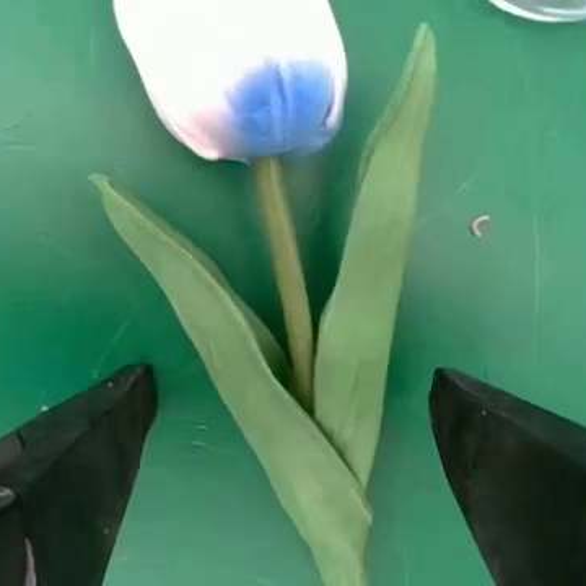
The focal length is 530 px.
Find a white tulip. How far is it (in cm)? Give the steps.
Location: (241, 67)
Opposite edges: (142, 79), (345, 79)
Span in the image = 345 - 142 = 203 px
True span: about 3.4 cm
Distance from the camera = focal length * true span / span in the image = 530 * 3.4 / 203 = 8.9 cm
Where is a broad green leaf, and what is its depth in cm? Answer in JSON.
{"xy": [267, 341], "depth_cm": 10.1}
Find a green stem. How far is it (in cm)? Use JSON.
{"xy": [280, 235], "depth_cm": 9.7}
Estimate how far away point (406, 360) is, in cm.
11.1
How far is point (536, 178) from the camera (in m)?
0.109
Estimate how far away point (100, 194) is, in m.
0.099
